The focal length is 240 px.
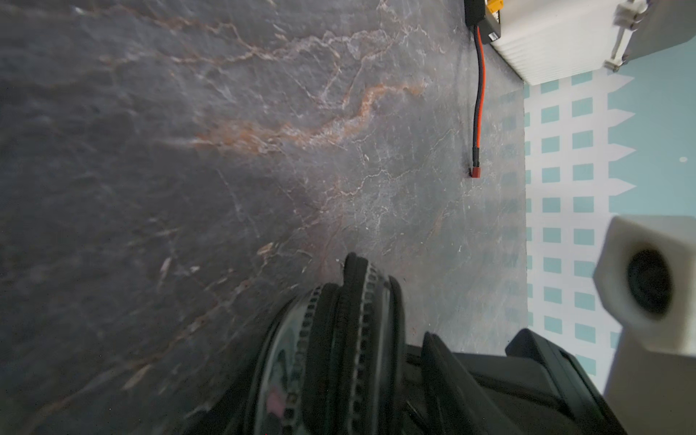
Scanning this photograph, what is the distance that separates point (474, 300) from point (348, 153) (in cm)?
23.3

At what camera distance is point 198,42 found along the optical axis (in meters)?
0.078

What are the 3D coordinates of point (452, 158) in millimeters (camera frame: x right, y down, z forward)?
(96, -46, 230)

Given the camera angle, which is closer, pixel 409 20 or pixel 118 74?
pixel 118 74

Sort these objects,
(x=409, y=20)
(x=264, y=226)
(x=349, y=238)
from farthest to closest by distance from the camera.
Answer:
(x=409, y=20)
(x=349, y=238)
(x=264, y=226)

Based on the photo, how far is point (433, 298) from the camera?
0.198m

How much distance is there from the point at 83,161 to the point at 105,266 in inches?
1.00

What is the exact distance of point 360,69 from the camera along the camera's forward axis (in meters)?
0.135

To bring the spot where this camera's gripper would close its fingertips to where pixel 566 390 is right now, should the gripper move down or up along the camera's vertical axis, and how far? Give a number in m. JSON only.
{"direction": "down", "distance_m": 0.019}

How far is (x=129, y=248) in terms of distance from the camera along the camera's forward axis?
2.61 inches

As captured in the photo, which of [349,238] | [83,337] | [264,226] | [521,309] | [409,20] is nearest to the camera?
[83,337]

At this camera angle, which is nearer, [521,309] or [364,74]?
[364,74]

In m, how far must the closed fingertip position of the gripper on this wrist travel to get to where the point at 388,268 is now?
0.064

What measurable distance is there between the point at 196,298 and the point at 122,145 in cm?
4.6

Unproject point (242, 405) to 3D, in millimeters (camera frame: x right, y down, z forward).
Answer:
(-28, 48, 64)

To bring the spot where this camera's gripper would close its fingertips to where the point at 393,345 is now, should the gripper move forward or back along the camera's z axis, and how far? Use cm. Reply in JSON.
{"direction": "back", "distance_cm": 2.0}

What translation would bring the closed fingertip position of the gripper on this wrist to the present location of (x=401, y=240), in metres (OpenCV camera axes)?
(0.034, -0.032, 0.069)

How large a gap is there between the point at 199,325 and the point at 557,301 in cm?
66.9

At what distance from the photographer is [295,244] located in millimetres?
104

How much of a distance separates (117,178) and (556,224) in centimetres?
67.0

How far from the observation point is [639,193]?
1.424ft

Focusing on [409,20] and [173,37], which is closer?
[173,37]

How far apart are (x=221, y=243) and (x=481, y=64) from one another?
29.1 cm

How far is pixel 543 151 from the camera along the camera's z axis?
527 millimetres

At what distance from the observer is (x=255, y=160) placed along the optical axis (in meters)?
0.092

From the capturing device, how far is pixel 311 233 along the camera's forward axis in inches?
4.36

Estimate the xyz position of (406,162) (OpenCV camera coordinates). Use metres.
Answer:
(0.039, -0.032, 0.170)
